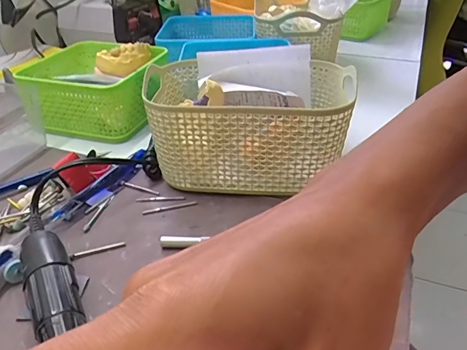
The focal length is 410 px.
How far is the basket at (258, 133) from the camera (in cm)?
36.2
